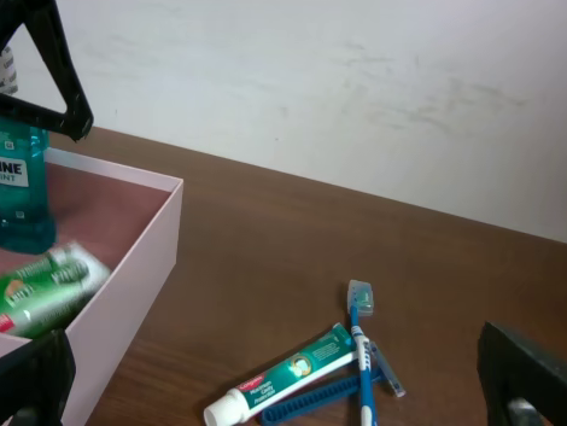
Q1. Between the claim that the teal bottle seen at 3,143 is further left than the toothpaste tube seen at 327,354 and the claim that the toothpaste tube is further left than the teal bottle seen at 3,143, which is mistaken, the second claim or the first claim?
A1. The second claim.

Q2. Seen from the wrist camera, should the robot steer its gripper left or right to retreat from the toothpaste tube?
A2. Left.

Q3. Suppose the photo fades out column by column, beginning on the right. Is the teal bottle seen at 3,143 gone before the middle of the picture?
A3. No.

